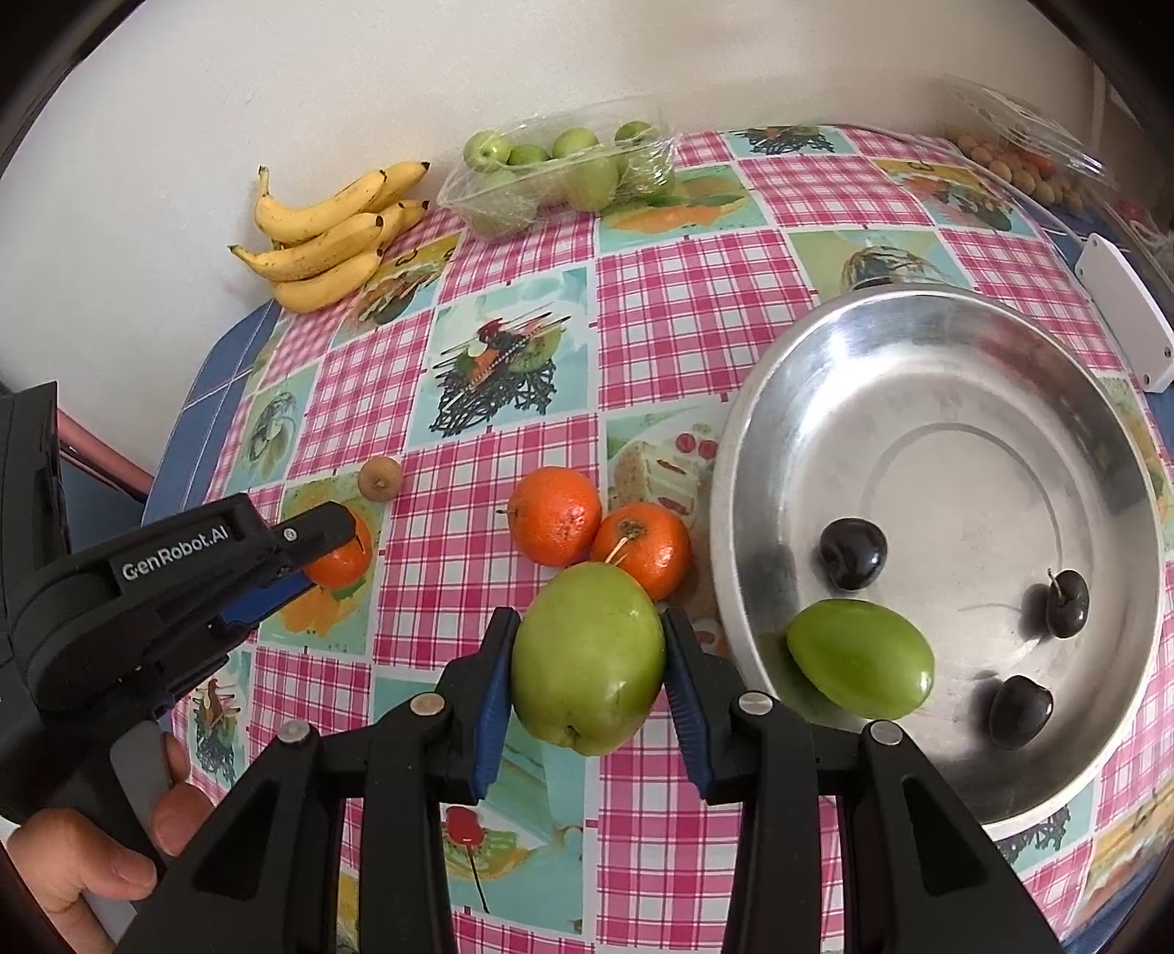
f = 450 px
Prompt: If you pan a magnifier downward starting at the photo's top edge, which of the small brown fruit seen at (381, 478) or the green fruit seen at (588, 647) does it pass over first?
Response: the small brown fruit

Prompt: With x increasing to the right across the image, is the x-coordinate of the small brown fruit seen at (381, 478) greater than that of the green fruit seen at (588, 647)?
Response: no

Prompt: A speaker who always confuses left and right asks for 'the right one' of the green fruit seen at (588, 647) and the small brown fruit seen at (381, 478) in this picture. Which do they actually want, the green fruit seen at (588, 647) or the small brown fruit seen at (381, 478)?
Response: the small brown fruit

Prompt: In standard image coordinates, is the x value of the round steel bowl seen at (923, 412) less than half the image width?
Response: no

